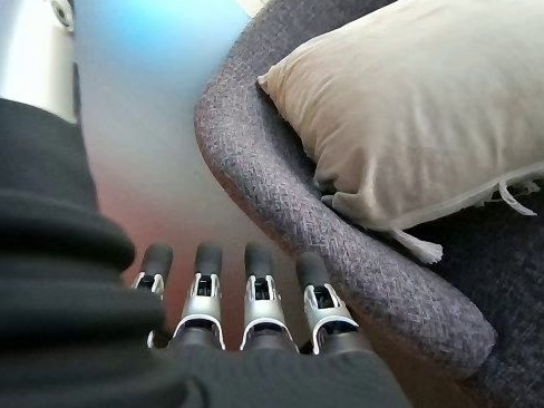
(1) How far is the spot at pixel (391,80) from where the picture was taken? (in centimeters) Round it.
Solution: 42 cm.
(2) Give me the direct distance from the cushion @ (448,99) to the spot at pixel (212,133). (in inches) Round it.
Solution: 12 in.
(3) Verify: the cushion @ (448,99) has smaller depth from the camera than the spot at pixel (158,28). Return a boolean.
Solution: True
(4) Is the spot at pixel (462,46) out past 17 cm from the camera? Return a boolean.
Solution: True
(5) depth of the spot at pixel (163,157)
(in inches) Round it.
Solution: 33 in.
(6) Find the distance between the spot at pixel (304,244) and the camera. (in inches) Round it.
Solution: 15 in.
